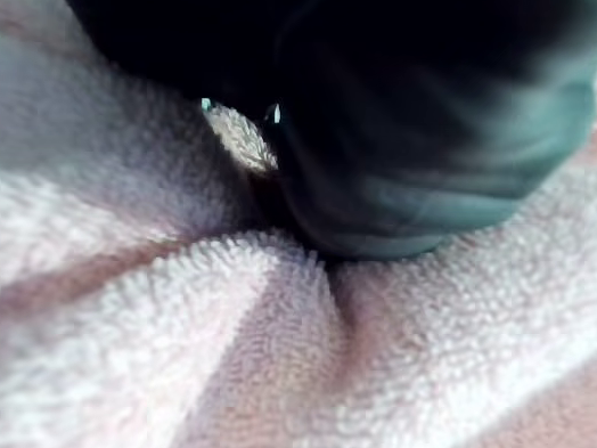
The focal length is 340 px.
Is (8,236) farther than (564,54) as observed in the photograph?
Yes

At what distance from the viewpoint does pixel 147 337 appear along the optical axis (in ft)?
0.210

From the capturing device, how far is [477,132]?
58 millimetres

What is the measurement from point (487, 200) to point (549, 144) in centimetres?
1.4

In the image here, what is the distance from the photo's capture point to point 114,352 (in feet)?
0.196

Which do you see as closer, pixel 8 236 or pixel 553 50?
pixel 553 50

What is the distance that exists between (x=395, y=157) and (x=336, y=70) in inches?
0.73

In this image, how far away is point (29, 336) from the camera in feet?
0.211

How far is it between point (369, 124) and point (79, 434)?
75 mm

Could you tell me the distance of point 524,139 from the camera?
60mm

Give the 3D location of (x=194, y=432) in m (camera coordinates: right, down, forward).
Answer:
(-0.022, 0.044, 0.069)

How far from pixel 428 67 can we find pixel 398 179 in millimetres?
21

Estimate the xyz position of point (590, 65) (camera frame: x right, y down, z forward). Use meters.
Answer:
(0.045, -0.024, 0.054)

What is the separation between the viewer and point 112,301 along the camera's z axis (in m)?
0.067

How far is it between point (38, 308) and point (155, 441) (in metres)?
0.036

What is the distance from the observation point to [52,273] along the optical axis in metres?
0.071

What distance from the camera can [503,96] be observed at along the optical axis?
5.3cm

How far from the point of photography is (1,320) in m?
0.067

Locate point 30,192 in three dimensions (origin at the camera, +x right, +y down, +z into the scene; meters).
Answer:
(-0.057, -0.007, 0.075)

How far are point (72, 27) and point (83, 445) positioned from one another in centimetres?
8.6
